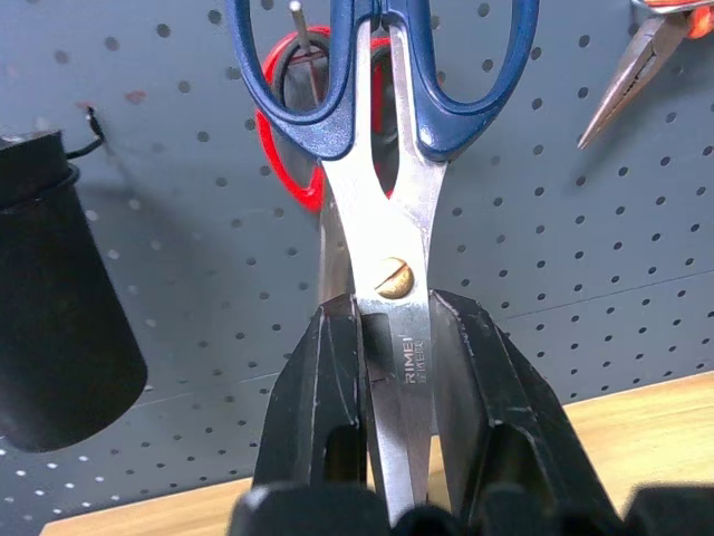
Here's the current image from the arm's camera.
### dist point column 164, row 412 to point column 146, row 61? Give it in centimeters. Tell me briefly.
Roughly 22.8 centimetres in a straight line.

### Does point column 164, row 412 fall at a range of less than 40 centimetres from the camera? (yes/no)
yes

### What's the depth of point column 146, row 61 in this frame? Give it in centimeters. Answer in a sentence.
It's about 19.8 centimetres away.

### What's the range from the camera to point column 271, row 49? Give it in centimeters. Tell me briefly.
Approximately 19.8 centimetres.

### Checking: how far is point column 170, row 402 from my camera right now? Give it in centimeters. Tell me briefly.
30.3 centimetres or so.

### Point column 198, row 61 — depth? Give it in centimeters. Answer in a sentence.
Its depth is about 20.1 centimetres.

